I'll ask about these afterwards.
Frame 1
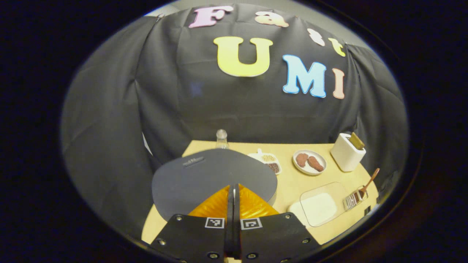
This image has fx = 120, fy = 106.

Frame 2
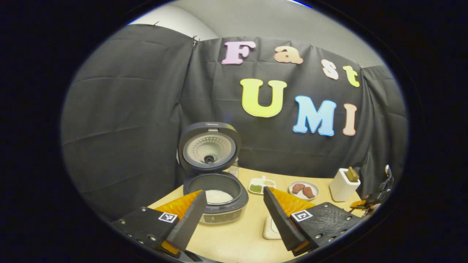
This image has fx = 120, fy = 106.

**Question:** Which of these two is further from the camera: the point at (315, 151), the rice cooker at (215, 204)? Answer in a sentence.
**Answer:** Between the point at (315, 151) and the rice cooker at (215, 204), the one lying at greater depth is the point at (315, 151).

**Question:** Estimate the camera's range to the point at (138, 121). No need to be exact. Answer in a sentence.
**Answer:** The point at (138, 121) has a depth from the camera of 625 mm.

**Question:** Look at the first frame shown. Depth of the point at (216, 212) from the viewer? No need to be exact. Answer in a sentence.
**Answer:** Along the camera's viewing axis, the point at (216, 212) is 83 mm out.

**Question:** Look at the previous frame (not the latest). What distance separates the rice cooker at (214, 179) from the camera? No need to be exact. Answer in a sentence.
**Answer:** The range from the camera to the rice cooker at (214, 179) is 235 mm.

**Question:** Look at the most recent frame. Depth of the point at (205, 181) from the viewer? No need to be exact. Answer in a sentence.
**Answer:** Judging by eye, the point at (205, 181) is 495 mm from the camera.

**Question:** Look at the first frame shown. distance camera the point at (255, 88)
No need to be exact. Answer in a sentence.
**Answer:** From where the picture was taken, the point at (255, 88) is about 620 mm away.

